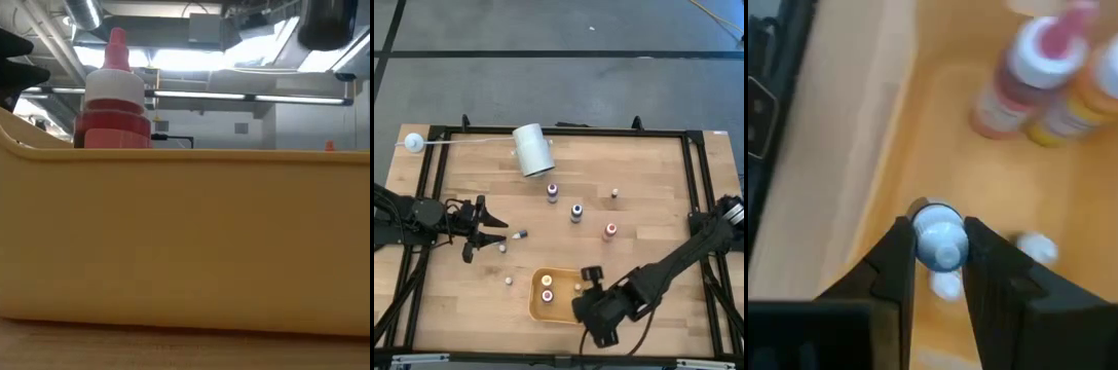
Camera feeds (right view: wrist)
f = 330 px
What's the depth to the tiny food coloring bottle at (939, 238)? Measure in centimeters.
~9.2 centimeters.
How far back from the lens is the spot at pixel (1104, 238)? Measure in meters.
~0.202 meters.
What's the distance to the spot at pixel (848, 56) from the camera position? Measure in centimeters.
~23.7 centimeters.
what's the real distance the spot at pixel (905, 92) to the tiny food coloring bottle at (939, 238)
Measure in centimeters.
~11.2 centimeters.
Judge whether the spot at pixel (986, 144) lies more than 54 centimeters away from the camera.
Nope.
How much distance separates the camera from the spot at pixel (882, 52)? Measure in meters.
~0.239 meters.
